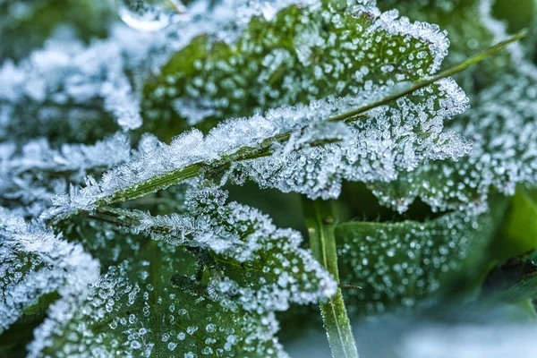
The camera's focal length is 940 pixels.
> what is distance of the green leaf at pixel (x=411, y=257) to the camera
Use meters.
~0.131 meters
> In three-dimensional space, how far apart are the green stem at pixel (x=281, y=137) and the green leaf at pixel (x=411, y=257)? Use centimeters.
~3.6 centimeters
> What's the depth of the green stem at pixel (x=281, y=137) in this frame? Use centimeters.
~10.4 centimeters
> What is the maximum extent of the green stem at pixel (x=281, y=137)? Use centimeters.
~5.9 centimeters
